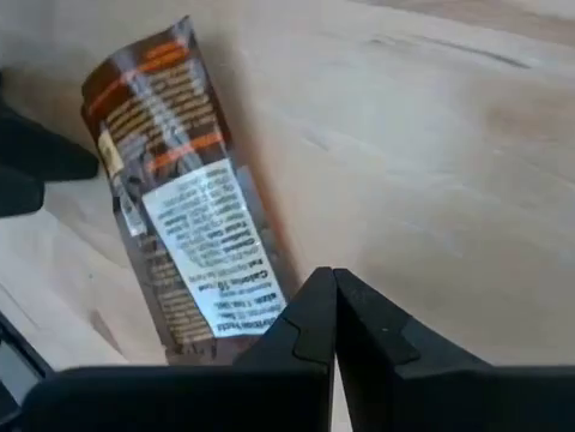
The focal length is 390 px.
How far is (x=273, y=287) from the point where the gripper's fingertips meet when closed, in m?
0.035

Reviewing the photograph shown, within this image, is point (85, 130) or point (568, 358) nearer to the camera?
point (568, 358)

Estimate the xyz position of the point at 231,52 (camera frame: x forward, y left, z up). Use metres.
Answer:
(0.136, 0.019, 0.057)

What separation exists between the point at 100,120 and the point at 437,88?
13.5 centimetres

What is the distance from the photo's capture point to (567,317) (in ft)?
0.303

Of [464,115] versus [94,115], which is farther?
[94,115]

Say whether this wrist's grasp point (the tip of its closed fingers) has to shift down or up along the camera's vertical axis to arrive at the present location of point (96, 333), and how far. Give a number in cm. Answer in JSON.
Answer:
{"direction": "down", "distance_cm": 4.3}

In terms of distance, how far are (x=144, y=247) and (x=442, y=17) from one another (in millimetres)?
139

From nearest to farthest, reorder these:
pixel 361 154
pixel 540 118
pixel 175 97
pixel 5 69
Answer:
pixel 540 118 → pixel 361 154 → pixel 175 97 → pixel 5 69

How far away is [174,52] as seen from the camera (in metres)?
0.141

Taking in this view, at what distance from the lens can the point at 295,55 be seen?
0.122m

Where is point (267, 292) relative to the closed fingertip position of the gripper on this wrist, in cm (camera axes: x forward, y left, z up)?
(3.1, 2.0, -0.8)

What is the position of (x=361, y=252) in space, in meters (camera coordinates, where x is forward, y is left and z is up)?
(0.120, -0.023, -0.011)

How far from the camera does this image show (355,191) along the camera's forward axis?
0.118 meters

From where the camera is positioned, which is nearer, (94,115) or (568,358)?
(568,358)

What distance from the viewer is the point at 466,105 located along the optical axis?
0.098 m

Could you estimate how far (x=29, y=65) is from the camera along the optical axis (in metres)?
0.207

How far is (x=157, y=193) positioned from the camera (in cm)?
15.5

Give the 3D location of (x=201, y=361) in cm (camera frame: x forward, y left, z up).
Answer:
(16.1, 3.5, -6.0)

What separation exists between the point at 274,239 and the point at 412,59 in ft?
0.233

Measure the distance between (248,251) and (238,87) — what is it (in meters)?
0.058

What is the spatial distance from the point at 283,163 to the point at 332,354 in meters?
0.080

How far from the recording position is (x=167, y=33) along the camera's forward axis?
0.467ft

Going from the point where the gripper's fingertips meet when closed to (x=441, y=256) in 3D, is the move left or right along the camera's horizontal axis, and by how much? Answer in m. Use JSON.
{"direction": "right", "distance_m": 0.030}

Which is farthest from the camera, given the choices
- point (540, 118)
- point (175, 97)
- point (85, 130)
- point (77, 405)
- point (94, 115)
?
point (85, 130)

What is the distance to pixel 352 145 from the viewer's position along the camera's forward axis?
0.116 m

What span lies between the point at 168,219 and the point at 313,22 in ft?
0.294
